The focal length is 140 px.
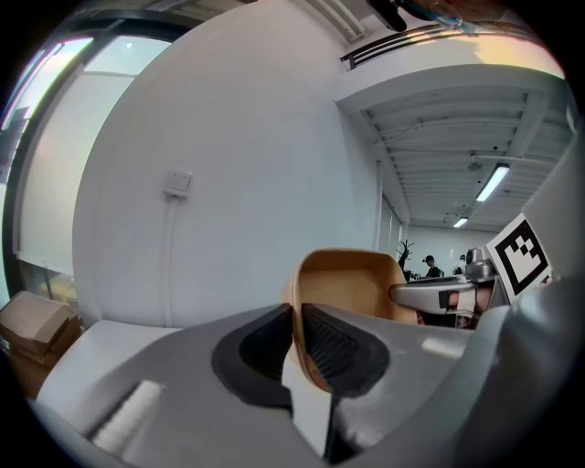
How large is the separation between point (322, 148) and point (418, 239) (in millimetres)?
4998

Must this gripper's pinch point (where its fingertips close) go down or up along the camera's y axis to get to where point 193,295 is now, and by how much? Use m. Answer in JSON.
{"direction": "down", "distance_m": 0.168}

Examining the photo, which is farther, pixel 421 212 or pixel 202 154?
pixel 421 212

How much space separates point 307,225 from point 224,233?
0.447 m

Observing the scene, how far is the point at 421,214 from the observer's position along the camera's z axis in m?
3.355

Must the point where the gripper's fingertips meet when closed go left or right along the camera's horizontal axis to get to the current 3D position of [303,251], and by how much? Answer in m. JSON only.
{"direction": "right", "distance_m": 0.041}

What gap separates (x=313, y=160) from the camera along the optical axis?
0.767 meters

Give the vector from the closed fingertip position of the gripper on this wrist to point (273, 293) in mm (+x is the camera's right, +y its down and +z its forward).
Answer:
(-111, 238, 544)

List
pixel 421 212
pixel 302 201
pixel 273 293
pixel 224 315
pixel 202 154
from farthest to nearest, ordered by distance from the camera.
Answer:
pixel 421 212, pixel 302 201, pixel 273 293, pixel 224 315, pixel 202 154

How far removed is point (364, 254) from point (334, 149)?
1.014 metres

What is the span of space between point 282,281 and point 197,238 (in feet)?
1.451

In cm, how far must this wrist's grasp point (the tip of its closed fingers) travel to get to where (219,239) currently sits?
46.9

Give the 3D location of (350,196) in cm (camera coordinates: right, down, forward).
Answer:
(47.6, -33.7, 109.5)

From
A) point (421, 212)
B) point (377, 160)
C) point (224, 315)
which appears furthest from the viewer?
point (421, 212)

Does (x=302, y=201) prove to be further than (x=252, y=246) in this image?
Yes

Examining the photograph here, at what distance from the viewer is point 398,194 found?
236.9 cm

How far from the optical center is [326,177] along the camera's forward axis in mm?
858

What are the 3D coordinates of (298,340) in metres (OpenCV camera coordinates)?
(0.003, 0.082, 0.092)

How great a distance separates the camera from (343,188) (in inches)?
39.55

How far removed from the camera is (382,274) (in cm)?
16.3

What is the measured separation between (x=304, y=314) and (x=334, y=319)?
0.027m

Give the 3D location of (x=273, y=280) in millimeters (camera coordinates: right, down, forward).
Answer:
(-100, 217, 649)

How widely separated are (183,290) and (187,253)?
0.135 meters

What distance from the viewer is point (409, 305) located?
0.426ft

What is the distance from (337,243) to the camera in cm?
101.1

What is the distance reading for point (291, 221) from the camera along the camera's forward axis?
0.694 metres
